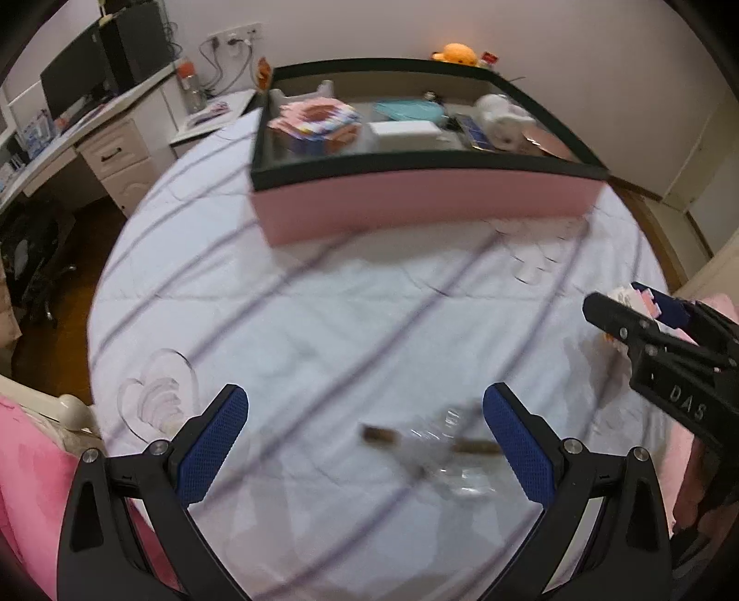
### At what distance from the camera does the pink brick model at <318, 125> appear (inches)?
5.9in.

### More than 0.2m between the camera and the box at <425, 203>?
No.

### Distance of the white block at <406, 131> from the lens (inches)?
6.9in.

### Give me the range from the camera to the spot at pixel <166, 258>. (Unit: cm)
17.2cm.

